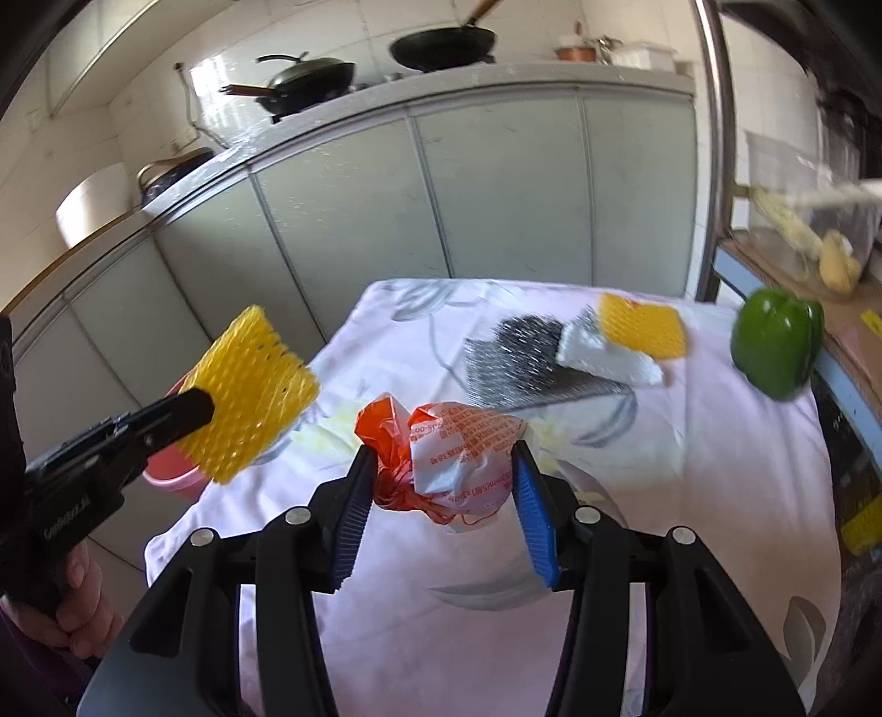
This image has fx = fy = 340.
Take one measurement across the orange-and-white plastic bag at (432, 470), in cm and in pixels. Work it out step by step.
Actual size ≈ 3.9 cm
Endpoints: (423, 511), (448, 402)
Size in the image = √((448 - 423)² + (511 - 402)²) = 112 px
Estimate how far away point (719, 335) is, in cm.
24.5
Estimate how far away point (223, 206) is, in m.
0.66
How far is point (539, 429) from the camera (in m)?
0.24
